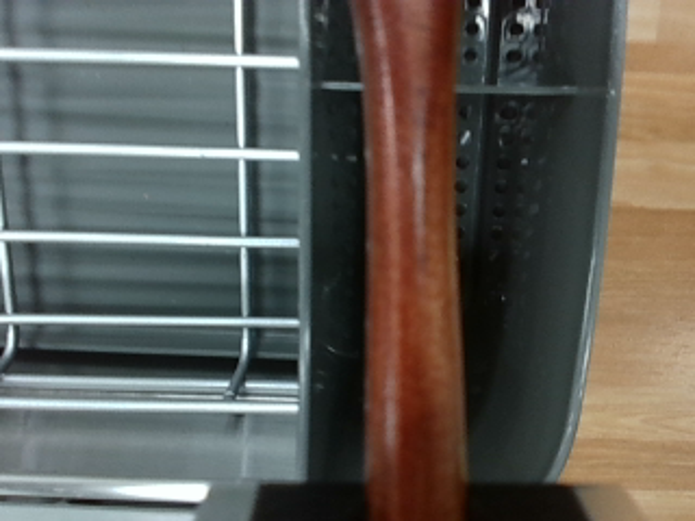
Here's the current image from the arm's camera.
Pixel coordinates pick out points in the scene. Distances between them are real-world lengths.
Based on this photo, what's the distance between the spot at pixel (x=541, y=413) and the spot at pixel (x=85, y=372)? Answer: About 17.0 cm.
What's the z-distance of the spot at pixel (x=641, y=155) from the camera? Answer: About 27.0 cm.
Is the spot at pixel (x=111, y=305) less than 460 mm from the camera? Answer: Yes.
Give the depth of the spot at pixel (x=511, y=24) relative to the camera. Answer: About 20.6 cm.
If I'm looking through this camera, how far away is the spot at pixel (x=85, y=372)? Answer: About 24.1 cm.
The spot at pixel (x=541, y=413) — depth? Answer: About 14.1 cm.
